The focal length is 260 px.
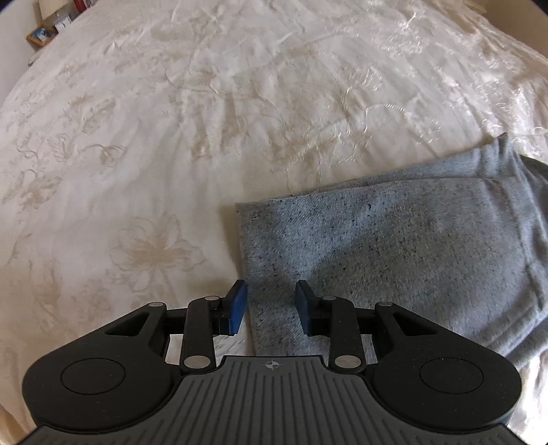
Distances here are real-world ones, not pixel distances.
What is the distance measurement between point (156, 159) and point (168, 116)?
0.058 meters

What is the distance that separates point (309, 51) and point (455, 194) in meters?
0.242

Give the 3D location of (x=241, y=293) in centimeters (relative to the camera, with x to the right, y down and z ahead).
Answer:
(-1.7, 3.3, 12.8)

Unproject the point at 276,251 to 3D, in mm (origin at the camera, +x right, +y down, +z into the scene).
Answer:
(1, 13, 160)

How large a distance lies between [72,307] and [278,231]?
196mm

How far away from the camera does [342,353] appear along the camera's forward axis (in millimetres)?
65

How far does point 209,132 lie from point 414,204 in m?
0.188

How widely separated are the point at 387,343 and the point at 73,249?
0.844 feet

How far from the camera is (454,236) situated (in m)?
0.161

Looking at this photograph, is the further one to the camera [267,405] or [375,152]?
[375,152]

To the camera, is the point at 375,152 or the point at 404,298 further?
the point at 375,152

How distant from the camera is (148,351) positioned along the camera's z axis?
6.1 centimetres

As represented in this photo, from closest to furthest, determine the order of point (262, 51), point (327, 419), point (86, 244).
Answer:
point (327, 419) < point (86, 244) < point (262, 51)

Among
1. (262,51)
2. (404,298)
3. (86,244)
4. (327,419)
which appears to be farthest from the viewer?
(262,51)

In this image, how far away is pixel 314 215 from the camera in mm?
163

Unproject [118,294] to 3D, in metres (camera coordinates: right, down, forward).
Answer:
(-0.124, 0.051, 0.171)

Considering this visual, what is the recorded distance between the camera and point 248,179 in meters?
0.200

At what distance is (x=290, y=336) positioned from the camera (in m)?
0.147

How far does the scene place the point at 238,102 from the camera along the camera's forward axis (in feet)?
0.771

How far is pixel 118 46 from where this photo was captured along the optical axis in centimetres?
28.7

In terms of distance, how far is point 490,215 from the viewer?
16.4 cm

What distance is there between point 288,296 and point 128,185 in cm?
17.5
